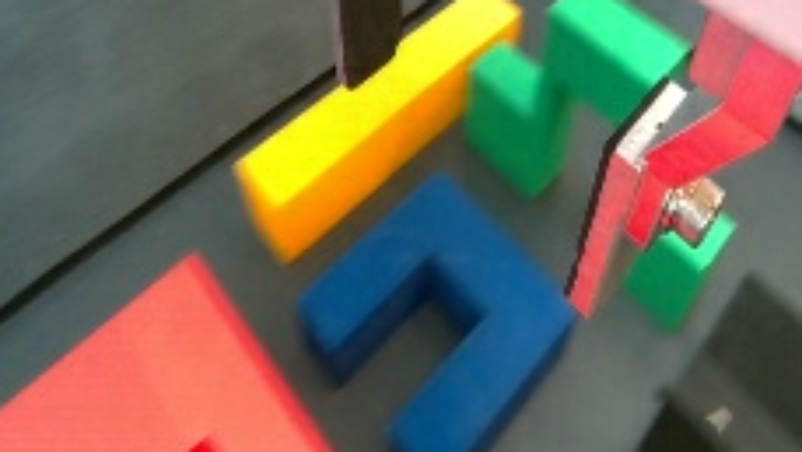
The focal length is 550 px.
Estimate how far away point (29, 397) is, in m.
0.217
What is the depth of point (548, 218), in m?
0.337
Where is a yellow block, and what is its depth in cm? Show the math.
Location: (320, 166)
Edge pixels: (252, 223), (510, 1)
Span in the image = sqrt((510 - 252)^2 + (223 - 1)^2) = 340 px
Real span: about 20.4 cm
Depth = focal length * real span / span in the image = 550 * 20.4 / 340 = 33.0 cm
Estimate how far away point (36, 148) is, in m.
0.296
